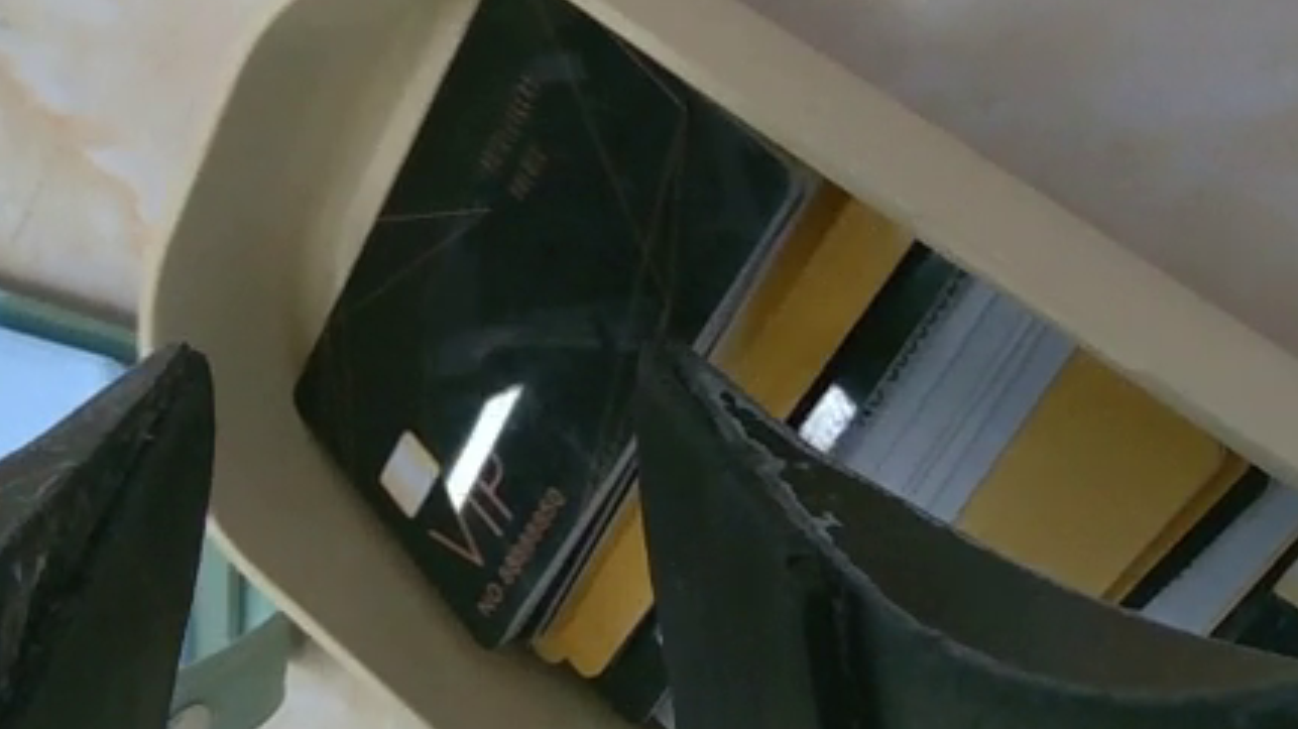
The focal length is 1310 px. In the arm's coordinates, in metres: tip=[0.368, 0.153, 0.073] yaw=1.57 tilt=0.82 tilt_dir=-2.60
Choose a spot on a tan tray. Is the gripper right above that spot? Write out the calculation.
Tan tray: pixel (355, 46)
Where the gripper would land: (537, 300)
Offset right in the picture: about -0.029 m
Offset up in the picture: about 0.032 m
Picture right, in the arm's axes = (cos(yaw), sin(yaw)) = (cos(1.57), sin(1.57)) = (0.001, 1.000)
Picture up, in the arm's axes = (-sin(yaw), cos(yaw)) = (-1.000, 0.001)
Move = offset right * picture right + offset up * picture up = -0.029 * (0.001, 1.000) + 0.032 * (-1.000, 0.001) = (-0.032, -0.029) m
Goal = tip + move = (0.368, 0.153) + (-0.032, -0.029) = (0.336, 0.124) m
Distance to move = sqrt((-0.032)^2 + (-0.029)^2) = 0.043 m
Lined up (within 0.02 m)? 0.043 >= 0.02, so no
